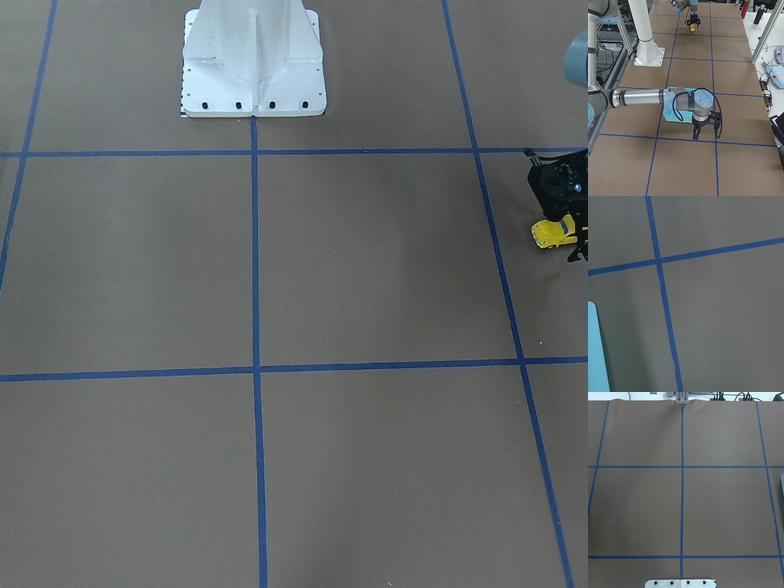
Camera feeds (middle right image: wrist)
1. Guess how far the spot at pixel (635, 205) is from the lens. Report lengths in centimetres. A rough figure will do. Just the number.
34
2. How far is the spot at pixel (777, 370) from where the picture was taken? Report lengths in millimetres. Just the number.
378
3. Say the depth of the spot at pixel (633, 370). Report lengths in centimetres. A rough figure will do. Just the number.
35
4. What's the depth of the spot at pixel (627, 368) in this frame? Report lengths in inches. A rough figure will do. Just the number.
14
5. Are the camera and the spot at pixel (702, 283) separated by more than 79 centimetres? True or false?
False.
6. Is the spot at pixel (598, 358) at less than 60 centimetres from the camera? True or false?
True.
